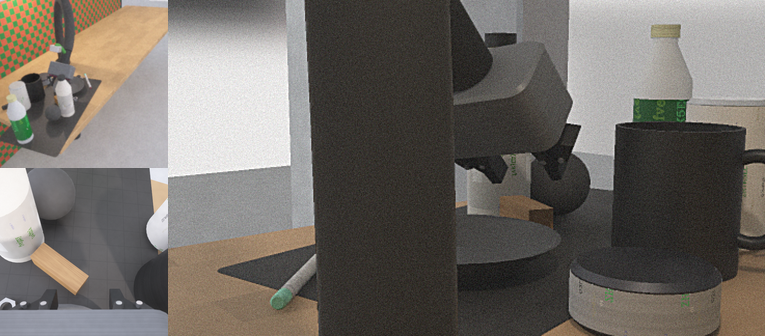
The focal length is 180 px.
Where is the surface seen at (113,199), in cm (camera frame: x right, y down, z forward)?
(4.6, -8.1, 27.4)

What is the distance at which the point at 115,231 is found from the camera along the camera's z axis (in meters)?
0.255

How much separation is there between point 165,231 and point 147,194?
9.7 cm

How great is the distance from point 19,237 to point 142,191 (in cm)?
21.0

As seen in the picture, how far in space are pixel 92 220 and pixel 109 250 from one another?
0.050 metres

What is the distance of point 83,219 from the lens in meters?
0.257

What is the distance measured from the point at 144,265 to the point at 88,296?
0.081 metres

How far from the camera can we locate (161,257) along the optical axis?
17.5 cm

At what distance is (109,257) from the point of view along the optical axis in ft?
0.790

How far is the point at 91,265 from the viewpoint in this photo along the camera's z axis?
0.235 m

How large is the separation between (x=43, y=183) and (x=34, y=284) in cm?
11.6

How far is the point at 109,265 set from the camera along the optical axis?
0.237m

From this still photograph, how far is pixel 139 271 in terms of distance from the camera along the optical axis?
23.0 cm

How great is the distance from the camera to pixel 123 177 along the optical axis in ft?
0.951

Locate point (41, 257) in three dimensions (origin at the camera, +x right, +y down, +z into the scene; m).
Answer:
(-0.047, 0.006, 0.202)

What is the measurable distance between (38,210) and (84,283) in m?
0.104

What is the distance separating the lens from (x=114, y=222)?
0.853 feet

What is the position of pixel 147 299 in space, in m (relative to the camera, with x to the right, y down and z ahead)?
(0.069, 0.052, 0.192)
